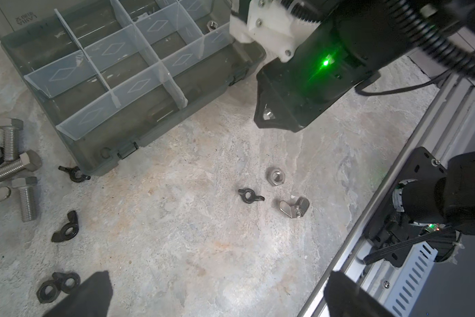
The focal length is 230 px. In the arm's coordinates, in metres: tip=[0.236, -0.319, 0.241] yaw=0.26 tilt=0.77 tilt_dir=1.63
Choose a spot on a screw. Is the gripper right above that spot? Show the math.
Screw: pixel (29, 161)
Spot straight below the gripper: (185, 241)
Offset right in the picture: about -0.193 m
Offset up in the picture: about 0.093 m
Picture right, in the arm's axes = (cos(yaw), sin(yaw)) = (cos(0.26), sin(0.26)) = (0.966, 0.257)
Picture up, in the arm's axes = (-sin(yaw), cos(yaw)) = (-0.257, 0.966)
Move = offset right * picture right + offset up * picture up = -0.193 * (0.966, 0.257) + 0.093 * (-0.257, 0.966) = (-0.210, 0.040) m
Goal = tip + move = (0.236, -0.319) + (-0.210, 0.040) = (0.026, -0.279) m
Length of the move = sqrt((-0.210)^2 + 0.040^2) = 0.214 m
Lined up (within 0.02 m)? 0.214 >= 0.02, so no
